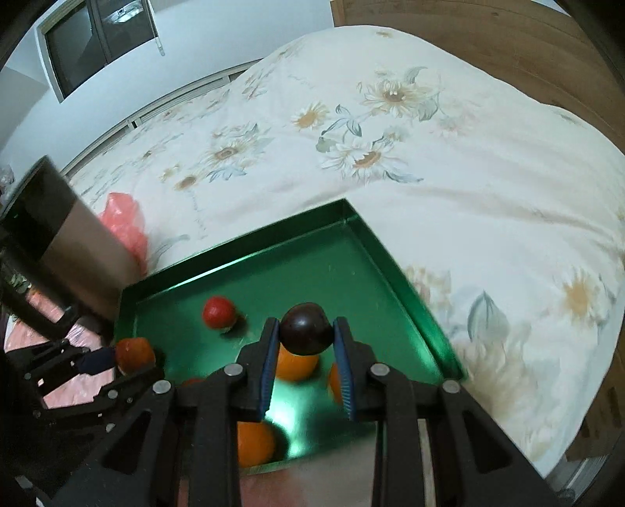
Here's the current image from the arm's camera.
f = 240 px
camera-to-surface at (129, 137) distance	0.893 m
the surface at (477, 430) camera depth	0.043 m
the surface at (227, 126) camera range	0.545 m
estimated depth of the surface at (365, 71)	0.419 m
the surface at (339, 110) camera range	0.418 m
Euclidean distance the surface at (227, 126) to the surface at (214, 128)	0.051 m
